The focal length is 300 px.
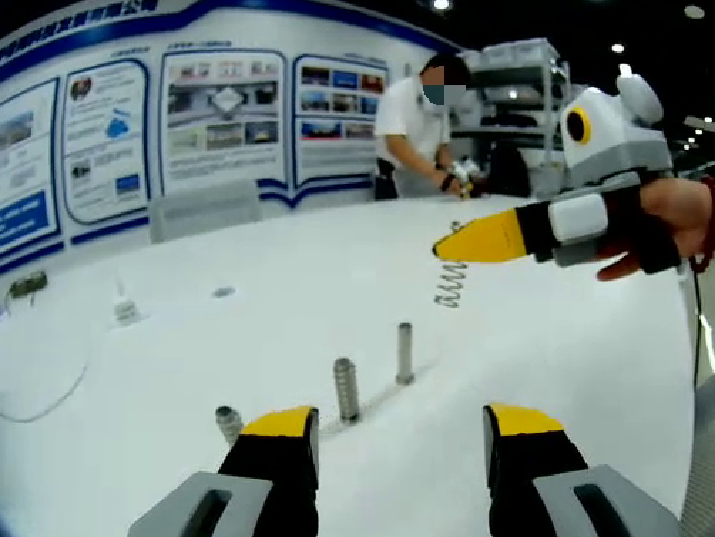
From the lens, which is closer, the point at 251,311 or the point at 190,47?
the point at 251,311

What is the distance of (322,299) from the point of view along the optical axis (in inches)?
16.89

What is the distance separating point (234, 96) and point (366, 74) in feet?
4.00

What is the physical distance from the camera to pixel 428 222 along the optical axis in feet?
2.95

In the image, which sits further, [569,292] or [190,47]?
[190,47]

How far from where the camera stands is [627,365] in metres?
0.21

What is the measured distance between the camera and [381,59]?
7.726 ft

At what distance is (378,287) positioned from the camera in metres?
0.46

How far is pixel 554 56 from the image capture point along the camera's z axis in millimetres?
1610

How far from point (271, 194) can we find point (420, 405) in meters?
2.21

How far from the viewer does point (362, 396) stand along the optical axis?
0.24 meters

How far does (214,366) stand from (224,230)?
0.78 m

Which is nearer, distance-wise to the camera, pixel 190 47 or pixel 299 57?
pixel 190 47

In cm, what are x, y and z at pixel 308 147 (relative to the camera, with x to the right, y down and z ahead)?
(-41.0, -95.8, 225.9)

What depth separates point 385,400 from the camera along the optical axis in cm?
23.7

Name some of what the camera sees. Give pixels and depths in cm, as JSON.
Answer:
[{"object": "pins", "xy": [346, 390], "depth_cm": 20.6}]

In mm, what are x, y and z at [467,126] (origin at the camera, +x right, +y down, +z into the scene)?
(935, -1254, 2305)

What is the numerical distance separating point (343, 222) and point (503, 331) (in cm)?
69.0
